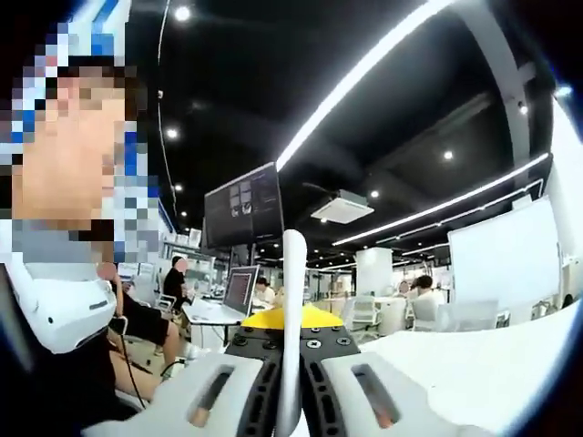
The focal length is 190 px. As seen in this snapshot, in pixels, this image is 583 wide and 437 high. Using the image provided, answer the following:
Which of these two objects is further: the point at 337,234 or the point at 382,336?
the point at 337,234

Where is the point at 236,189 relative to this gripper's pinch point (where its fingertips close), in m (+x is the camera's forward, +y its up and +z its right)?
(0.842, 0.221, -0.303)

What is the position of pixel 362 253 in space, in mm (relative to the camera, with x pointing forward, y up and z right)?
(5281, -941, 2039)

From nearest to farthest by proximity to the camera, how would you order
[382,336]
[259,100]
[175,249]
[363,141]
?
[259,100], [363,141], [382,336], [175,249]

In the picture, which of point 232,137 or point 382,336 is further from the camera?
point 382,336

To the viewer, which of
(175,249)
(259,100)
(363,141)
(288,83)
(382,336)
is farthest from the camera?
(175,249)

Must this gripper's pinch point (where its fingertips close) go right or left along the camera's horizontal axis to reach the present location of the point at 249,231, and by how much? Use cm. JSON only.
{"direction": "left", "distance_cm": 21.6}

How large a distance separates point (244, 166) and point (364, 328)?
3656 mm

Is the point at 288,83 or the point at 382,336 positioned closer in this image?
the point at 288,83

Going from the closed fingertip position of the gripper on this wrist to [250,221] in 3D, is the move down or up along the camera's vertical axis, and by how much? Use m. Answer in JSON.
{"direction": "up", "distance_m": 0.053}

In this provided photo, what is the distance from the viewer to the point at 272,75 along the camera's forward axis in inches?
63.04

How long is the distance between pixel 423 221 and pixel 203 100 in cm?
547.9

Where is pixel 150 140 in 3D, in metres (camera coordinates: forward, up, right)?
(2.114, 1.214, -2.123)

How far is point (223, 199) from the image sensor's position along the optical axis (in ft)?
3.379

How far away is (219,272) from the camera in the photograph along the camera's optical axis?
467.7 cm

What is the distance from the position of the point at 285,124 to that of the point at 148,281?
10.422ft

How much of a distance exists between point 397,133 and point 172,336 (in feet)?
11.260

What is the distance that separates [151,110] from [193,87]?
64.8 cm

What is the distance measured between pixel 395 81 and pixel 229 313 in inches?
99.03

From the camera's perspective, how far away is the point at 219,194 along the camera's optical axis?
3.481 feet

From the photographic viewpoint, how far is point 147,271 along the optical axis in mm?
2942

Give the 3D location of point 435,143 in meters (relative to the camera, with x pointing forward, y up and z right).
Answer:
(2.083, 1.160, 2.139)

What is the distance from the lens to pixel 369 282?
493.4 cm

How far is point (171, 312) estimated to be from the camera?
227.5cm

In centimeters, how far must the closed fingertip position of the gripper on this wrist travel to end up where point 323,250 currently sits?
516.1

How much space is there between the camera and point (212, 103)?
6.268 feet

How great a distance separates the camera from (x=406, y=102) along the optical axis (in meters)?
1.658
